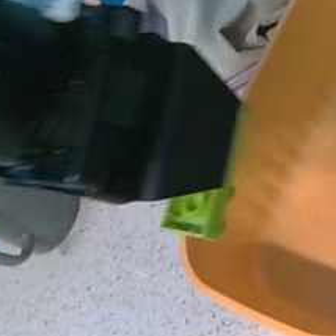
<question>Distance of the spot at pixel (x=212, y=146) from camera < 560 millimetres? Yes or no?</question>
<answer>yes</answer>
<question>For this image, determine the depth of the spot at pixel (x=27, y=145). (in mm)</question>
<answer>214 millimetres</answer>
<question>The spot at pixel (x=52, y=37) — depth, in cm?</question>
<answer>21.6 centimetres</answer>
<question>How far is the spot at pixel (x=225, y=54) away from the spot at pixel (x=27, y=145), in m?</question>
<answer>0.273 metres</answer>
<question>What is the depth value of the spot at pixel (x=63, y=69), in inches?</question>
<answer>8.4 inches</answer>
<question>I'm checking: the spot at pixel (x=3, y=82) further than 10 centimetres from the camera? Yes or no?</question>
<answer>yes</answer>
